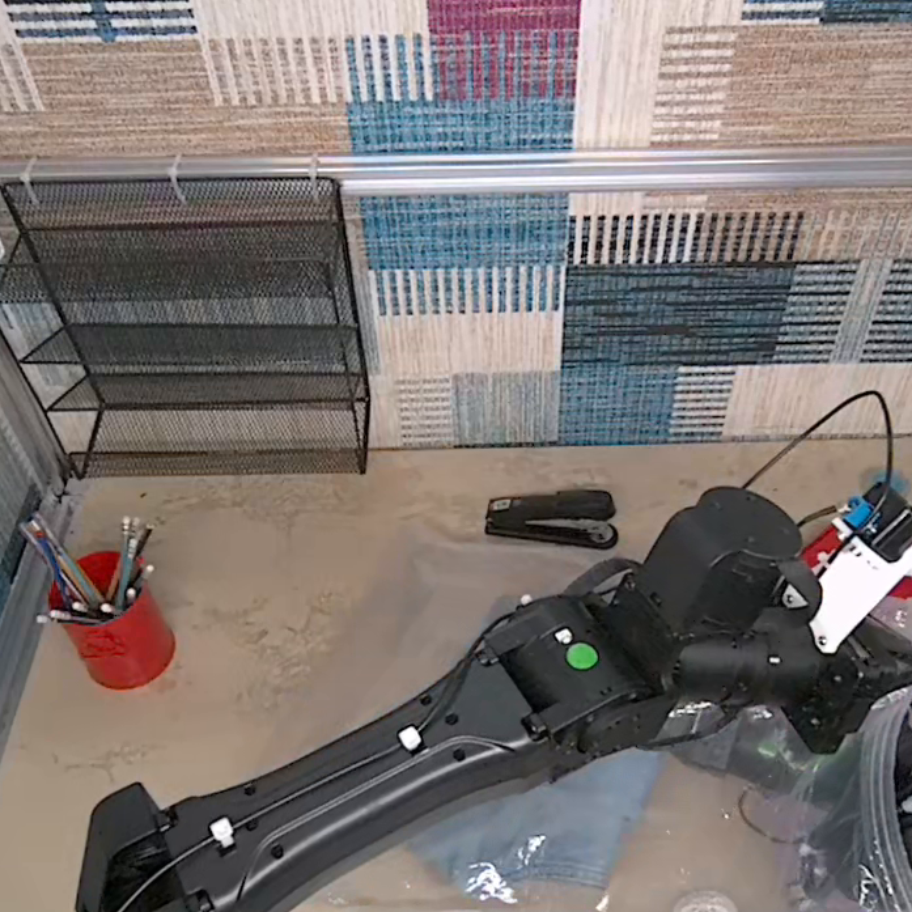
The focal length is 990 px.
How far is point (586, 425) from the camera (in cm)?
124.8
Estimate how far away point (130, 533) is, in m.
0.95
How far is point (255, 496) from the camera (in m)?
1.20
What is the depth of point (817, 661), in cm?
56.2
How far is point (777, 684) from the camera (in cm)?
55.7
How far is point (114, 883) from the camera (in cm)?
45.0
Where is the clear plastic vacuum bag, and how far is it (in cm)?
(738, 843), 79.7 cm
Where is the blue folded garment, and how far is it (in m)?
(568, 830), 0.810 m
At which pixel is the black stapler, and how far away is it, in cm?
(521, 517), 112.7 cm
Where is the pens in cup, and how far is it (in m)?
(83, 607), 0.892 m
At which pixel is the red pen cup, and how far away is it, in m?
(130, 647), 0.983 m
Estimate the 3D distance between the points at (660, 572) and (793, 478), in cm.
76.4
